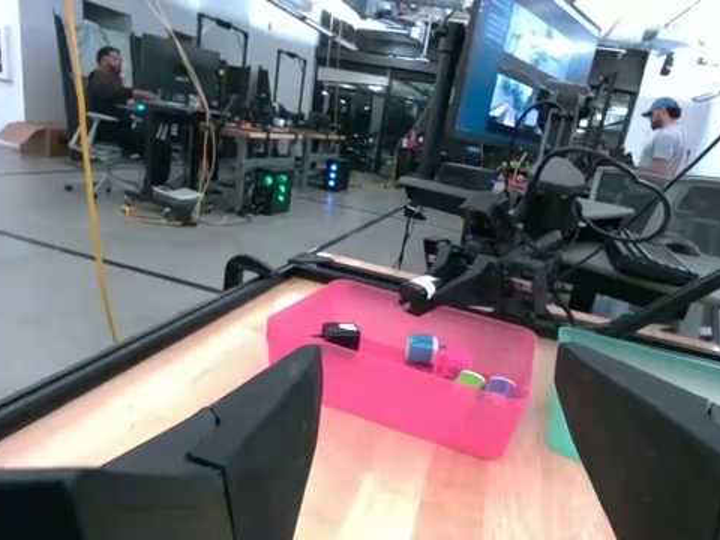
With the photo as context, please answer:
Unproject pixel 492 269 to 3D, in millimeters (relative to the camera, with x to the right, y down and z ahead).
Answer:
(142, -1, 509)

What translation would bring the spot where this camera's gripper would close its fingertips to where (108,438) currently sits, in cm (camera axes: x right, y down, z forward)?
(-21.1, 11.0, 27.6)

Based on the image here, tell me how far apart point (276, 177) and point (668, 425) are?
5.17 meters

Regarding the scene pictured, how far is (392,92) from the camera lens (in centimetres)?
572.4

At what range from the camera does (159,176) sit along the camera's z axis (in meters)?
4.54

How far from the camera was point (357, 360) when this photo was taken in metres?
0.44

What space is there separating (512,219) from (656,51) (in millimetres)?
5814

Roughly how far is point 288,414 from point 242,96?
524.2 centimetres

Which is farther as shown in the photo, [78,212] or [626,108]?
[626,108]

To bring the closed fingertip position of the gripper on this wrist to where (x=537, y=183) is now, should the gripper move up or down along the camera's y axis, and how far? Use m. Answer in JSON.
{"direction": "up", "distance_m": 0.116}

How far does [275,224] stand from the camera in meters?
4.74

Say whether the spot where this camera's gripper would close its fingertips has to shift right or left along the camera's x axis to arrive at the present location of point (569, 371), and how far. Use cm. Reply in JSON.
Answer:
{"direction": "right", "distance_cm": 2.6}

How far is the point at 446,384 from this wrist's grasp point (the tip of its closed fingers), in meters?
0.32

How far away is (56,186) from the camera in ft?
15.87

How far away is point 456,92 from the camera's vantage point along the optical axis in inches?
42.82

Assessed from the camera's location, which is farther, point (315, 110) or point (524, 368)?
point (315, 110)

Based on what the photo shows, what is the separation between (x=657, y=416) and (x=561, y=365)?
0.107 ft

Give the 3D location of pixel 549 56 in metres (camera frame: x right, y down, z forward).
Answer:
(0.520, -0.585, 1.297)

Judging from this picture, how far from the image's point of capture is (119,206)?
14.659 ft

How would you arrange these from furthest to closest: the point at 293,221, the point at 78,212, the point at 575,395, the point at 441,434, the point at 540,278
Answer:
the point at 293,221 > the point at 78,212 > the point at 540,278 > the point at 441,434 > the point at 575,395

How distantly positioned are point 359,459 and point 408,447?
4.8 centimetres

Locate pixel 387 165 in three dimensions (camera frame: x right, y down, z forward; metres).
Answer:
(0.350, -1.278, 5.977)

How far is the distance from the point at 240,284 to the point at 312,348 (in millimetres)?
624

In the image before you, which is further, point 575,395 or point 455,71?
point 455,71

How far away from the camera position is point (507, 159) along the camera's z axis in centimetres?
123.0

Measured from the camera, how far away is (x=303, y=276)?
811 mm

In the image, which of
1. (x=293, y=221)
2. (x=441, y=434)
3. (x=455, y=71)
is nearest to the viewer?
(x=441, y=434)
